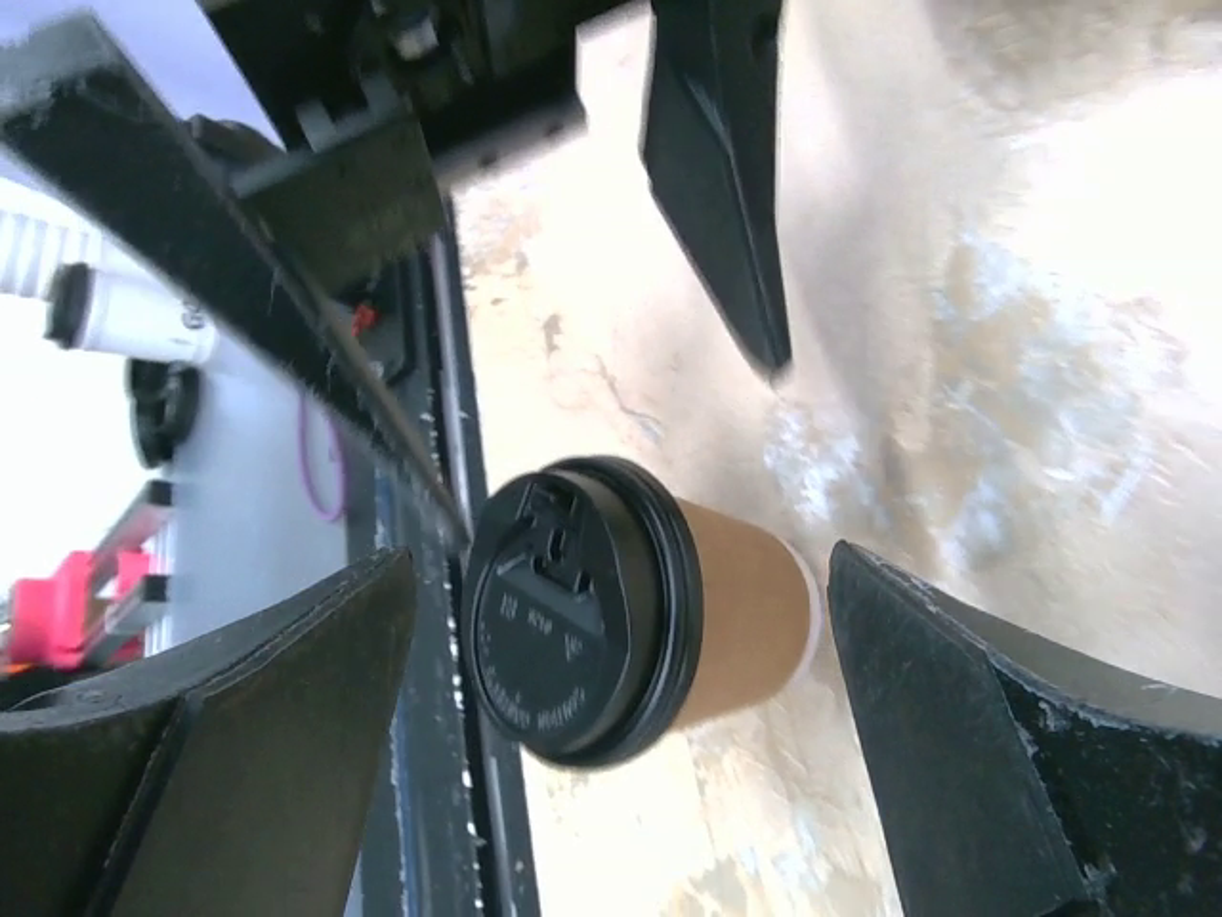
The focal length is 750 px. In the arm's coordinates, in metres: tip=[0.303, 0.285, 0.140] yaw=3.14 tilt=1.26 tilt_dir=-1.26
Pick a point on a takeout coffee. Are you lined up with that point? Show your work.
Takeout coffee: pixel (638, 612)
Where the gripper would land if lowered straight down: (909, 600)
Offset right in the picture ≈ -0.024 m
Offset up in the picture ≈ -0.008 m
Picture right, in the arm's axes = (cos(yaw), sin(yaw)) = (cos(3.14), sin(3.14)) = (-1.000, 0.002)
Picture up, in the arm's axes = (-sin(yaw), cos(yaw)) = (-0.002, -1.000)
Move = offset right × picture right + offset up × picture up = -0.024 × (-1.000, 0.002) + (-0.008) × (-0.002, -1.000) = (0.024, 0.008) m
New position = tip + move = (0.303, 0.285) + (0.024, 0.008) = (0.327, 0.293) m
Length of the move = √(0.024² + 0.008²) = 0.025 m
Lined up (within 0.02 m)? 0.025 ≥ 0.02, so no
